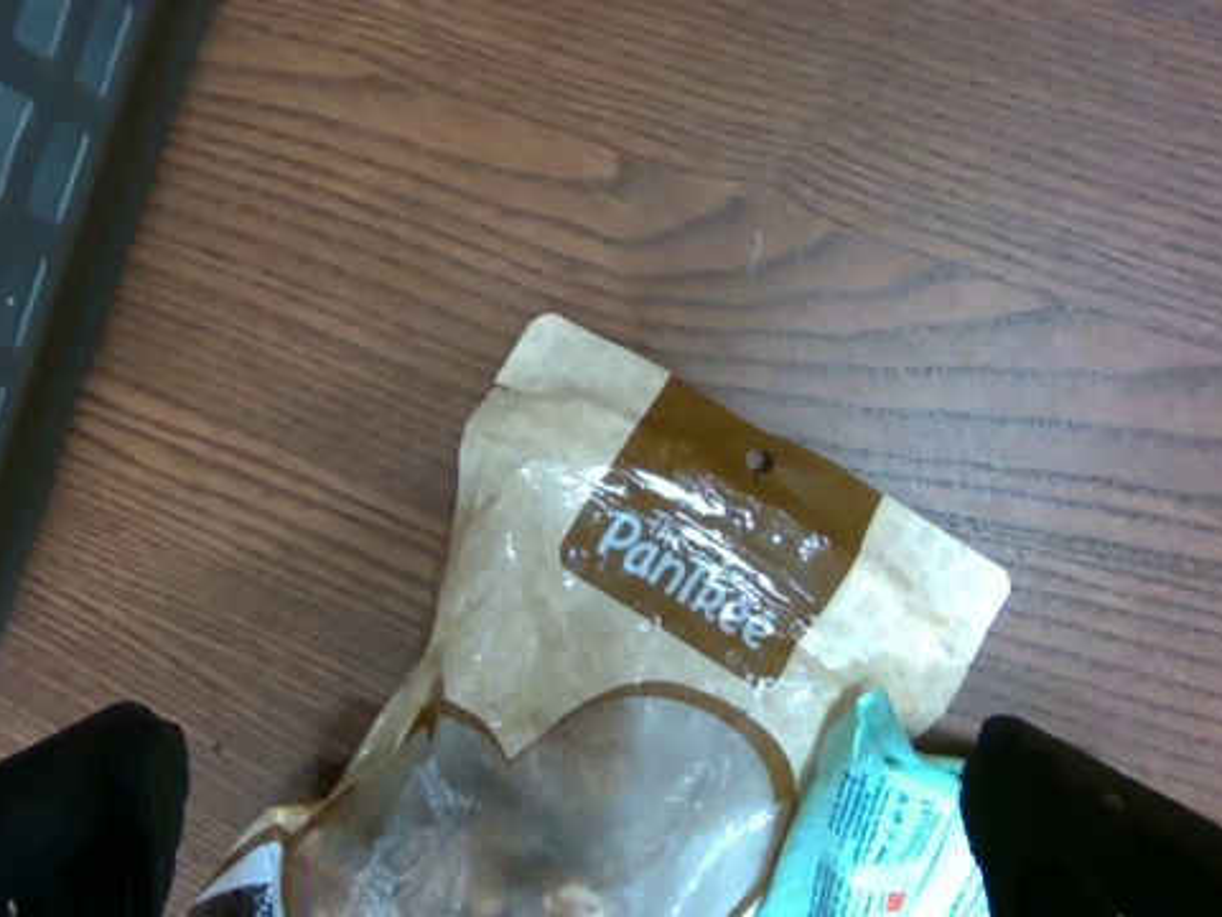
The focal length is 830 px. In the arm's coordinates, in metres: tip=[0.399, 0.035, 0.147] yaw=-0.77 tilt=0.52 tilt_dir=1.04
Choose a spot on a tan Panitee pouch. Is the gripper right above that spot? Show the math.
Tan Panitee pouch: at (696, 587)
Going straight down, the gripper lands at: (625, 607)
Gap right in the picture: about 0.019 m
Gap up in the picture: about 0.005 m
Picture right, in the arm's axes = (cos(yaw), sin(yaw)) = (cos(-0.77), sin(-0.77)) = (0.718, -0.696)
Picture up, in the arm's axes = (-sin(yaw), cos(yaw)) = (0.696, 0.718)
Move = gap right * picture right + gap up * picture up = 0.019 * (0.718, -0.696) + 0.005 * (0.696, 0.718) = (0.017, -0.010) m
Goal = tip + move = (0.399, 0.035) + (0.017, -0.010) = (0.416, 0.025) m
Distance to move = sqrt(0.017^2 + (-0.010)^2) = 0.01972 m
Lined up (within 0.02 m)? 0.01972 < 0.02, so yes
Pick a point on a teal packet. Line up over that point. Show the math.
Teal packet: at (877, 857)
Going straight down, the gripper lands at: (625, 607)
Gap right in the picture: about 0.063 m
Gap up in the picture: about -0.060 m
Picture right, in the arm's axes = (cos(yaw), sin(yaw)) = (cos(-0.77), sin(-0.77)) = (0.718, -0.696)
Picture up, in the arm's axes = (-sin(yaw), cos(yaw)) = (0.696, 0.718)
Move = gap right * picture right + gap up * picture up = 0.063 * (0.718, -0.696) + (-0.060) * (0.696, 0.718) = (0.003, -0.087) m
Goal = tip + move = (0.399, 0.035) + (0.003, -0.087) = (0.402, -0.052) m
Distance to move = sqrt(0.003^2 + (-0.087)^2) = 0.087 m
Lined up already (within 0.02 m)? 0.087 >= 0.02, so no
